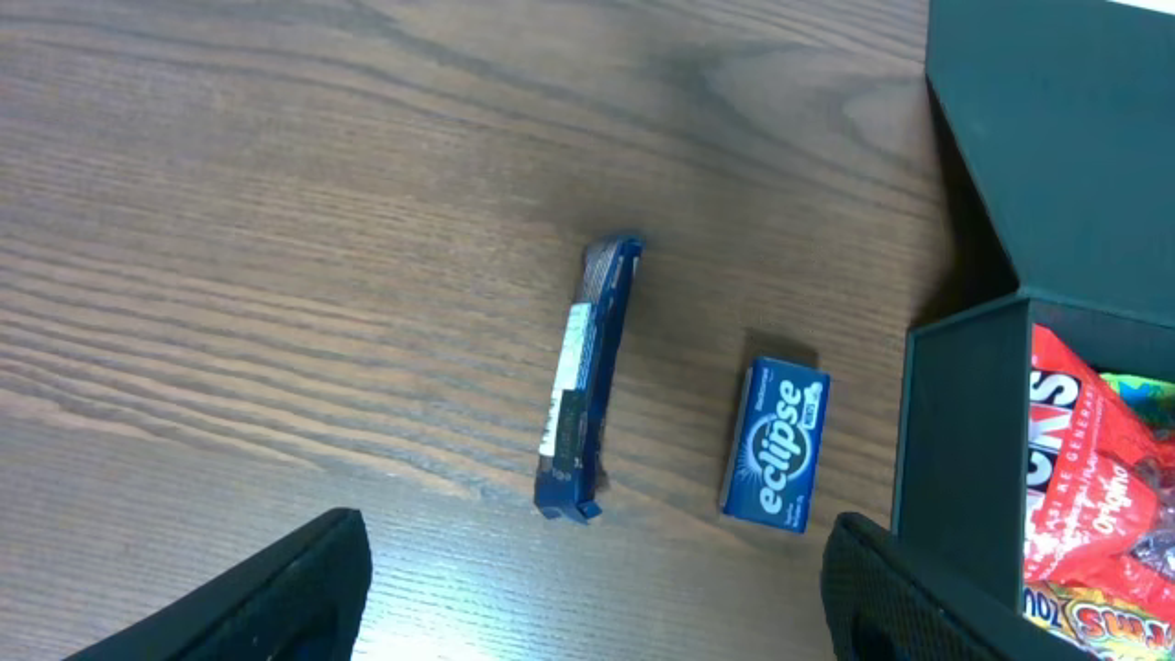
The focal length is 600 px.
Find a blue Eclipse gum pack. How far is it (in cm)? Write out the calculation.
Position in the image: (768, 485)
Edges: (761, 523), (794, 366)
Size in the image = √((794 − 761)² + (523 − 366)²) = 160 px
Actual size ≈ 7.5 cm
Depth = focal length × actual size ÷ size in the image = 600 × 7.5 ÷ 160 = 28.1 cm
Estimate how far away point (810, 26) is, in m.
0.354
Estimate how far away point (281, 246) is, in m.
0.305
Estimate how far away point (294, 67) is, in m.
0.326
